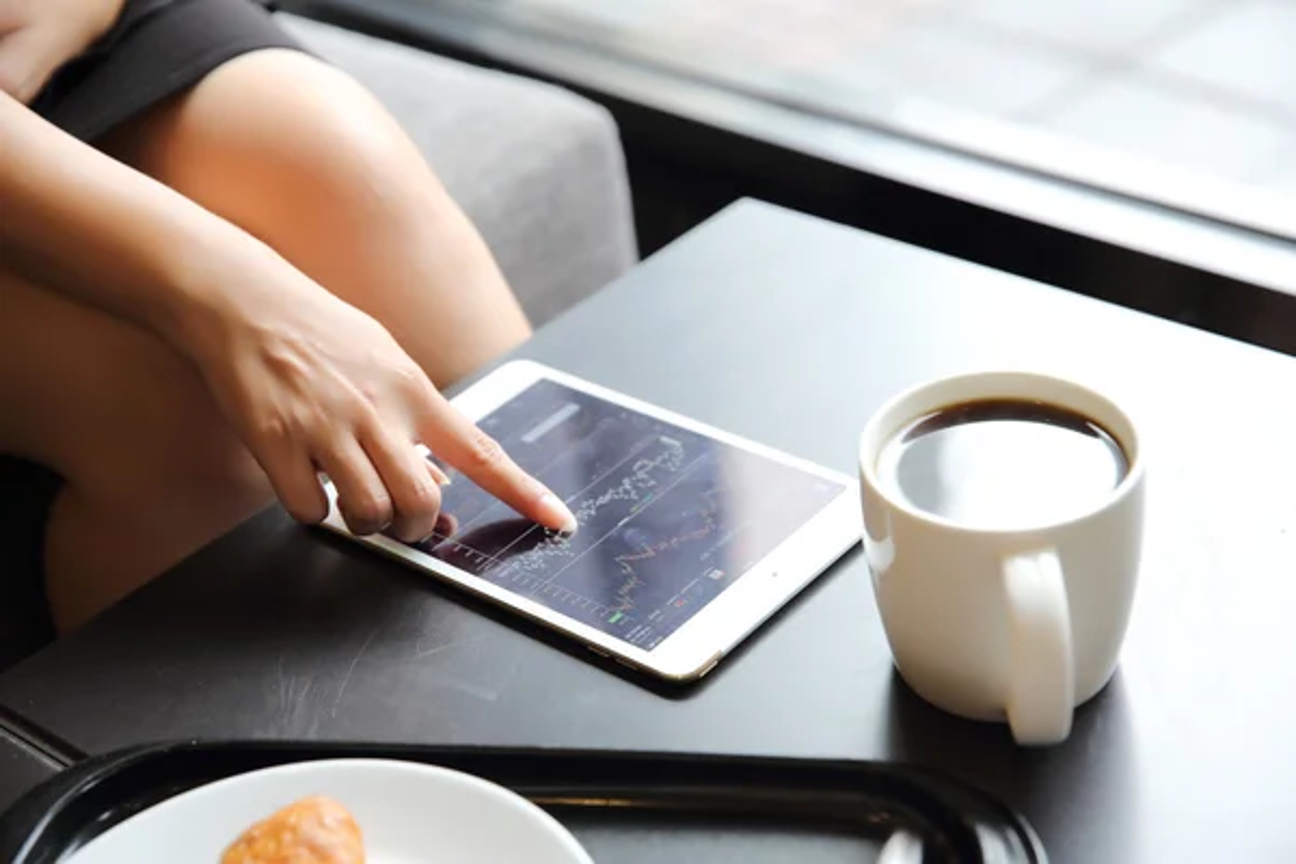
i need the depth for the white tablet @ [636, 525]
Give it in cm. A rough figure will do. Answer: about 109 centimetres
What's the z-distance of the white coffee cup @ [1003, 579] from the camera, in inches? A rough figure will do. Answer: about 36 inches
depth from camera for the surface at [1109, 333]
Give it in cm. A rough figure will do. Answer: about 116 centimetres
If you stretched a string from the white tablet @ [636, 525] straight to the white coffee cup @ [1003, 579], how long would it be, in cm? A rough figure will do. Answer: about 22 centimetres
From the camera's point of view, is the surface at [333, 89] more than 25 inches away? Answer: yes
